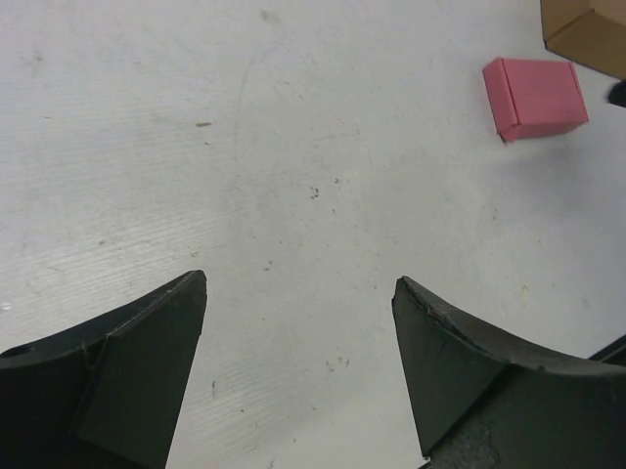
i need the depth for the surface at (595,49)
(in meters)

Its depth is about 0.500 meters.

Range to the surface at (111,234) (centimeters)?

I'd say 28.0 centimeters.

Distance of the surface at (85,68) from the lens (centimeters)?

Maybe 29.0 centimeters.

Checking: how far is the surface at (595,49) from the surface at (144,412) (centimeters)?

approx 65.0 centimeters

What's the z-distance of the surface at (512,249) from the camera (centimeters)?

It's about 42.3 centimeters away.

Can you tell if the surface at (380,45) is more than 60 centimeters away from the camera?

No.

